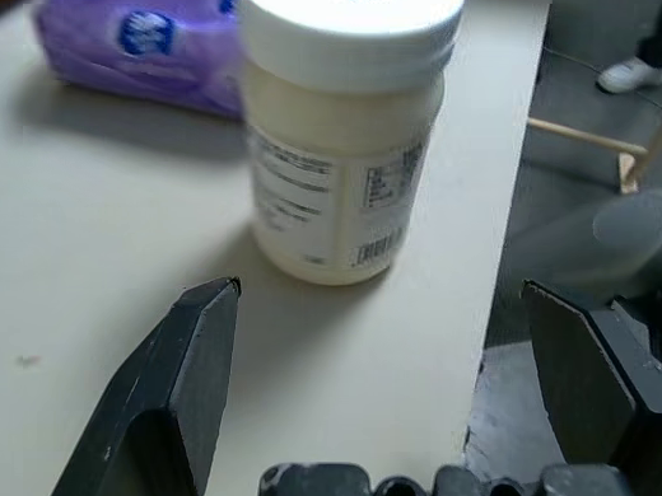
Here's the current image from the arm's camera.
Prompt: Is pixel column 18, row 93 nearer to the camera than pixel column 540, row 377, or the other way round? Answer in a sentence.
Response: Looking at pixel column 540, row 377 and pixel column 18, row 93, what sits nearer the lens is pixel column 540, row 377.

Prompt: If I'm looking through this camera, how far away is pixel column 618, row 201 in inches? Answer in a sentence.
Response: Judging by eye, pixel column 618, row 201 is 15.3 inches from the camera.

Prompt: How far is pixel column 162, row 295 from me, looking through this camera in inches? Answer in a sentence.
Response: The distance from the camera to pixel column 162, row 295 is 6.9 inches.

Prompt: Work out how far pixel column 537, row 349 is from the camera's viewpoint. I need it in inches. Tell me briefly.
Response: Pixel column 537, row 349 sits 4.1 inches from the camera.

